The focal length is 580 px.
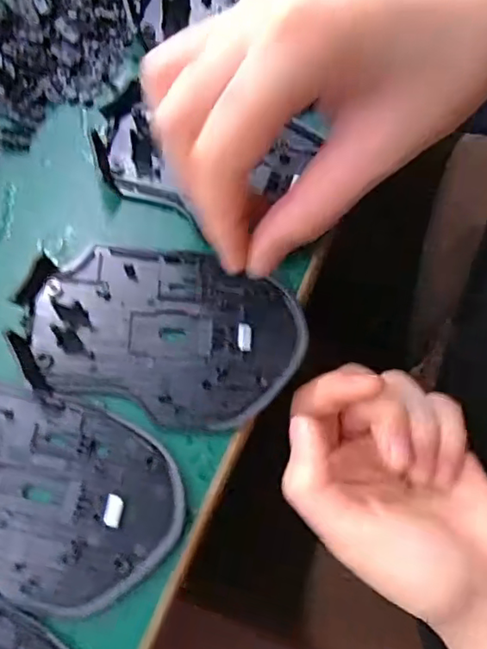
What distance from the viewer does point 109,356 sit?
0.234m

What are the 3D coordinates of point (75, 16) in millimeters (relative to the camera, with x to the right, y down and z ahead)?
(-83, -151, 282)

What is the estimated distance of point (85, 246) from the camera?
0.826 ft

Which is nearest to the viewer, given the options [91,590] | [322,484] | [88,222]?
[91,590]

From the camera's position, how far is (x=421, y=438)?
0.811 ft

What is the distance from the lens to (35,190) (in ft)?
0.850

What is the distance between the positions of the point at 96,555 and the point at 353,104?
0.576 ft

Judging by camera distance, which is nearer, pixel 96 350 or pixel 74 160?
pixel 96 350

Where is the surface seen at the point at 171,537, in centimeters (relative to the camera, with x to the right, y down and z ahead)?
(-2.7, 7.9, 21.4)

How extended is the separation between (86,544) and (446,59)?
0.198 m

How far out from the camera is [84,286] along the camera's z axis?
0.242 meters

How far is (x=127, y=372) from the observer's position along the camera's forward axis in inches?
9.16

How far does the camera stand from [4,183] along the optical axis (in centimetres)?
25.8

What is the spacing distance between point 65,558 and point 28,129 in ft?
0.623

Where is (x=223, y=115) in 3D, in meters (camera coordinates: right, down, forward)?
(-0.006, -0.062, 0.173)

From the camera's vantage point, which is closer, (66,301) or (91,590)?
(91,590)

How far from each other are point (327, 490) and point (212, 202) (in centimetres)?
11.9

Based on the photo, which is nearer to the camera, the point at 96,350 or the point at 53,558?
the point at 53,558

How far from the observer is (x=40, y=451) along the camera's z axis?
220mm

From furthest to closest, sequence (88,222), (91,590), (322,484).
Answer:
1. (88,222)
2. (322,484)
3. (91,590)

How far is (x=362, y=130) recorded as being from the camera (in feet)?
0.599

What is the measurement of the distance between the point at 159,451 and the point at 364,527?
0.084 meters

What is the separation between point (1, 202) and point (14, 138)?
33mm
